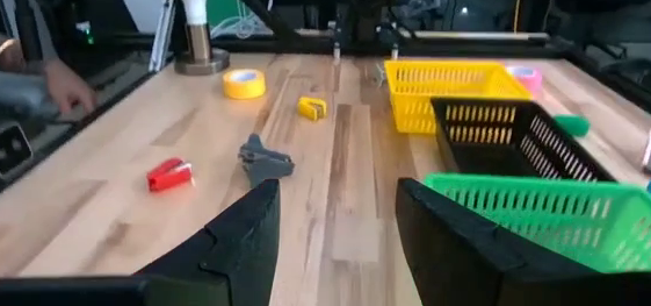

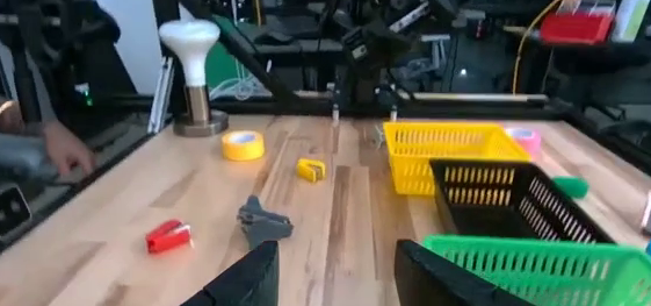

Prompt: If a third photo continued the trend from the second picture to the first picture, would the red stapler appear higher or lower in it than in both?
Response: higher

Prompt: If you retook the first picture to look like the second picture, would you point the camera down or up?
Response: up

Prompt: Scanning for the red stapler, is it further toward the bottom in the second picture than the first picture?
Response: yes

